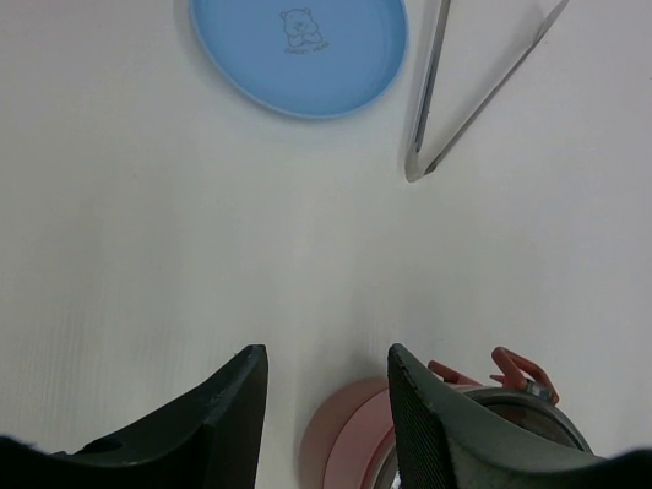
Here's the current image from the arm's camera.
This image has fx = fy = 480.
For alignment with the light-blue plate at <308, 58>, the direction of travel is left.
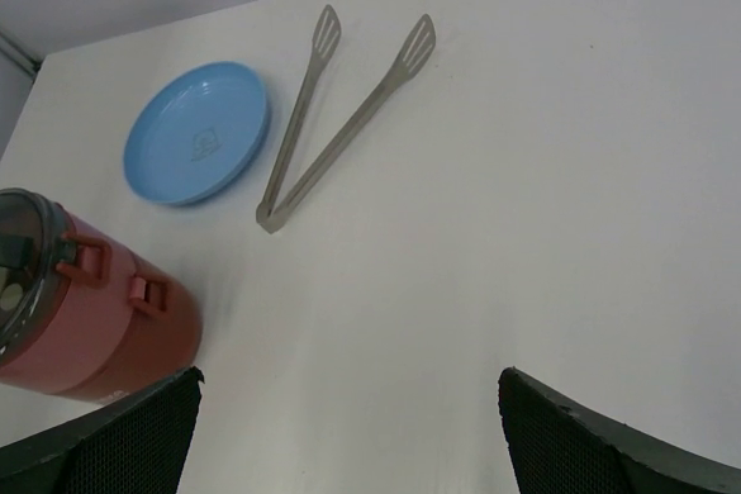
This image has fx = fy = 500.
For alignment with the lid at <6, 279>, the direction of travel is left.
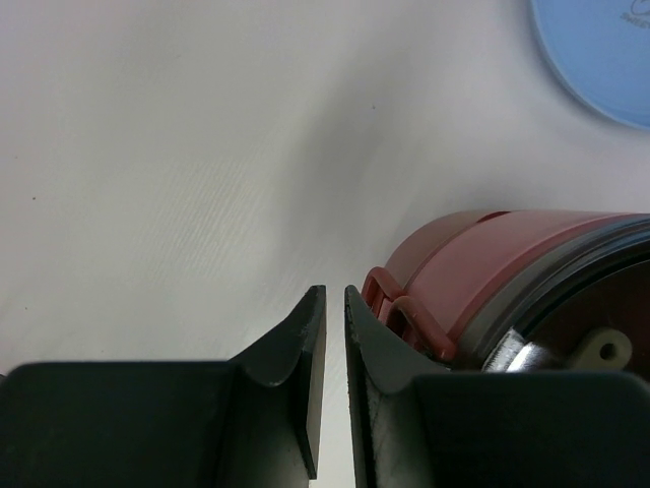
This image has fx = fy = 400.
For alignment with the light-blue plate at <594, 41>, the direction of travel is right.
